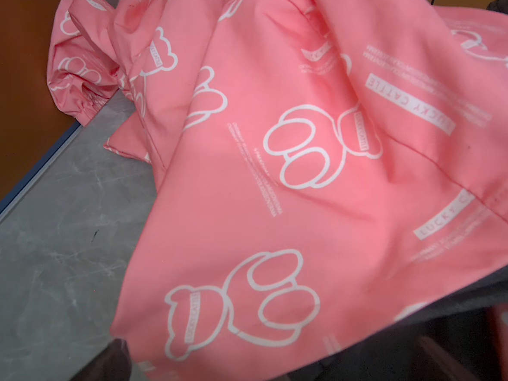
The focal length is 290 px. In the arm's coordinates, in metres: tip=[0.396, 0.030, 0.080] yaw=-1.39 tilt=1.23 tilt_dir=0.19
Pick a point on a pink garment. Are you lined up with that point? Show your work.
Pink garment: at (295, 137)
Going straight down, the gripper lands at: (273, 379)
Error right in the image ≈ 0.012 m
Error up in the image ≈ 0.086 m
Image right, in the arm's axes = (cos(yaw), sin(yaw)) = (cos(-1.39), sin(-1.39)) = (0.180, -0.984)
Image up, in the arm's axes = (-sin(yaw), cos(yaw)) = (0.984, 0.180)
Move = error right × image right + error up × image up = 0.012 × (0.180, -0.984) + 0.086 × (0.984, 0.180) = (0.087, 0.004) m
New position = tip + move = (0.396, 0.030) + (0.087, 0.004) = (0.483, 0.034) m
Length of the move = √(0.087² + 0.004²) = 0.087 m
Lined up (within 0.02 m)? 0.087 ≥ 0.02, so no
